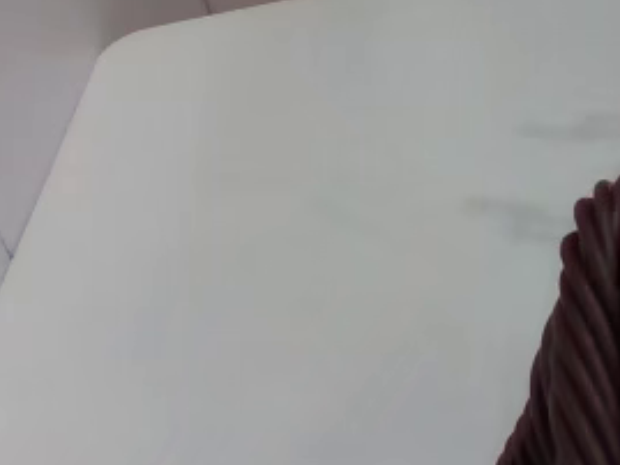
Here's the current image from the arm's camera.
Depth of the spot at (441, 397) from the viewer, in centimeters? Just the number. 54.4
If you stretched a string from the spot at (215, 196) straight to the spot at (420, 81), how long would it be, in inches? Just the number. 4.9
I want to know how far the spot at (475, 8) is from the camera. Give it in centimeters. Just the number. 77.1
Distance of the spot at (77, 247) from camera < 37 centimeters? No
